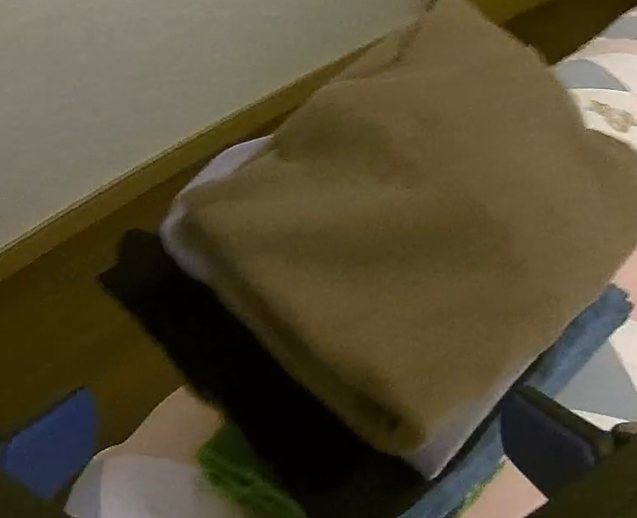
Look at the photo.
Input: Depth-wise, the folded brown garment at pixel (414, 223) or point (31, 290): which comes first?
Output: folded brown garment at pixel (414, 223)
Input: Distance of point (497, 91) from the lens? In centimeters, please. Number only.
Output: 32.4
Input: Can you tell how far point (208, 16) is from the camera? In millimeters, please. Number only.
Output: 1359
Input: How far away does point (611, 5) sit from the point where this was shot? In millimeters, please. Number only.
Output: 2317
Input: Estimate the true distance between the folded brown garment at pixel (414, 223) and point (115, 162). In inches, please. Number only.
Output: 50.0
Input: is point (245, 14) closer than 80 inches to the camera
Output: yep
